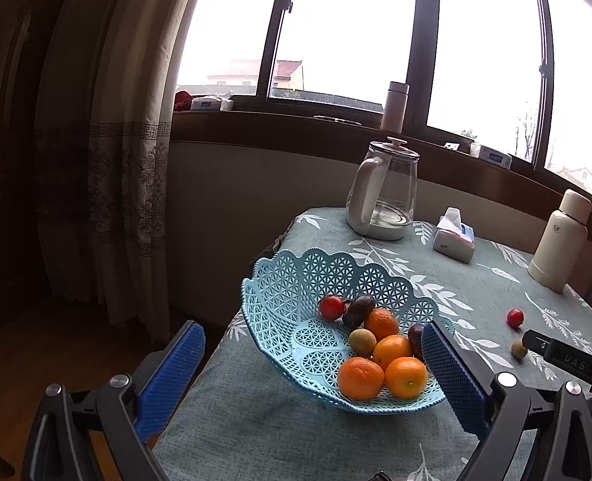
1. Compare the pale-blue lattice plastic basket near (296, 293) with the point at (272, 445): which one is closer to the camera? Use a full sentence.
The nearer to the camera, of the pale-blue lattice plastic basket near (296, 293) and the point at (272, 445), is the point at (272, 445).
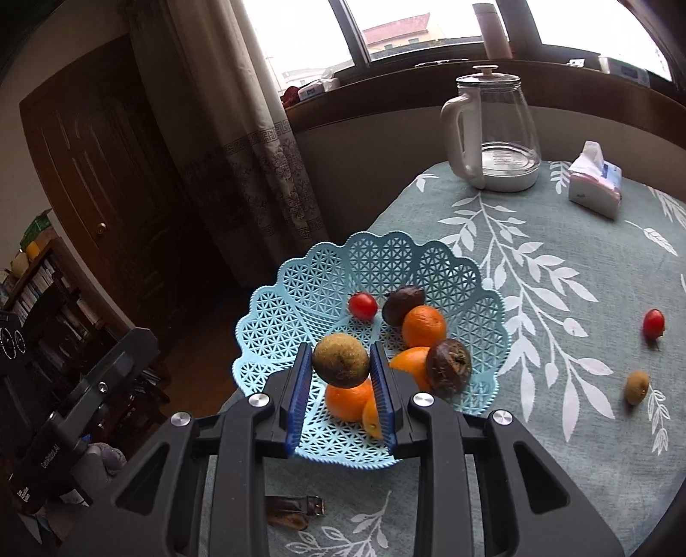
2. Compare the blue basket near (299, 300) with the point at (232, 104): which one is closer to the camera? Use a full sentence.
The nearer to the camera, of the blue basket near (299, 300) and the point at (232, 104), is the blue basket near (299, 300).
